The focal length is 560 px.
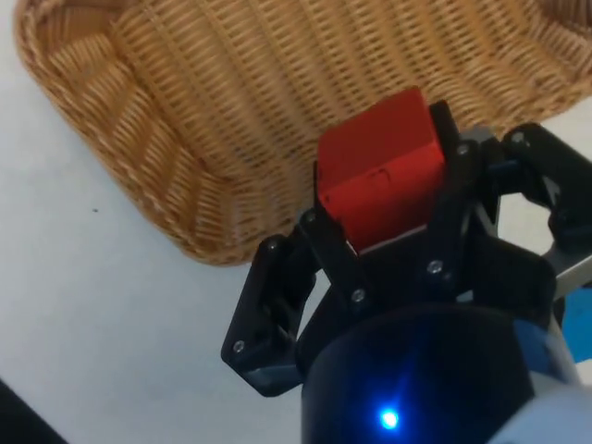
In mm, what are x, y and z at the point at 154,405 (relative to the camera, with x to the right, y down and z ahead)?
(-127, 154, 501)

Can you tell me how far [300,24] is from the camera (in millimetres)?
337

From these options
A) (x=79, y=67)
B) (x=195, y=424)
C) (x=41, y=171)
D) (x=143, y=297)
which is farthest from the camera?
(x=195, y=424)

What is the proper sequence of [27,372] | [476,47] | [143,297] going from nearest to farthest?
1. [476,47]
2. [143,297]
3. [27,372]

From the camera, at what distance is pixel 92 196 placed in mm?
398

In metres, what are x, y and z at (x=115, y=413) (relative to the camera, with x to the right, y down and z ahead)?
(-0.162, 0.162, 0.504)

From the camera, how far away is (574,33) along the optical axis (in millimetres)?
324

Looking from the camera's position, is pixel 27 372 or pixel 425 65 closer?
pixel 425 65

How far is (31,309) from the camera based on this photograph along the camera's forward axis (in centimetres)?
44.4

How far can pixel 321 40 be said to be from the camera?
0.34 m

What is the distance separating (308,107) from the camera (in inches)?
14.22

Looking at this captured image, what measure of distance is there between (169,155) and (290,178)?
3.11 inches

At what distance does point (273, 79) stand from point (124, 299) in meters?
0.21

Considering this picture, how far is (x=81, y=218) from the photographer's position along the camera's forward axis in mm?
407

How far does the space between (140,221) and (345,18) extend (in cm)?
20.0

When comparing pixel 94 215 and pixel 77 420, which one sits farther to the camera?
pixel 77 420

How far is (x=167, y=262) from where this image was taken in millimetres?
429

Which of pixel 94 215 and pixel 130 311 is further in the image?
pixel 130 311

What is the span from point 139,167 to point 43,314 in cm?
18.6

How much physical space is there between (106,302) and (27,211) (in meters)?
0.09

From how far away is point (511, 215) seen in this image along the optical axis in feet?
1.40

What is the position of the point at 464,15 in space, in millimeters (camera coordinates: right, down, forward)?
(100, -131, 342)

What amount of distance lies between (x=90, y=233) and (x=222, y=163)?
0.12 meters
